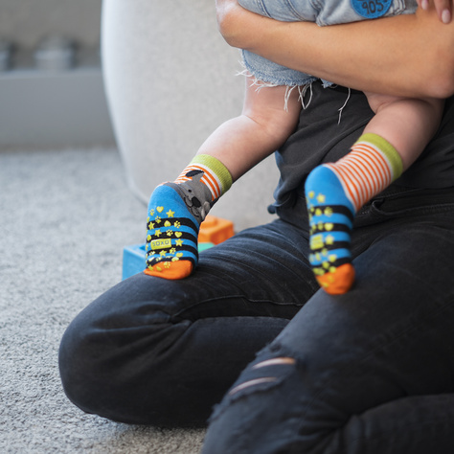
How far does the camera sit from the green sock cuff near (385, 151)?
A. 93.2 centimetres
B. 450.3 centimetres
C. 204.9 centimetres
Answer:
A. 93.2 centimetres
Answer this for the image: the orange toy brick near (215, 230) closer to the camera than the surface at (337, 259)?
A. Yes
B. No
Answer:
B. No
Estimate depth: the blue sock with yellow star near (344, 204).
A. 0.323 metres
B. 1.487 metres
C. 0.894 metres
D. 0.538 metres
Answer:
C. 0.894 metres
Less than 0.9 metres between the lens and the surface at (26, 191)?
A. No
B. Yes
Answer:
A. No
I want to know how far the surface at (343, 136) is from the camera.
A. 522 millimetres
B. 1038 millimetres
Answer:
B. 1038 millimetres
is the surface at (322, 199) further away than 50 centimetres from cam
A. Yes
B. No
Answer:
A. Yes
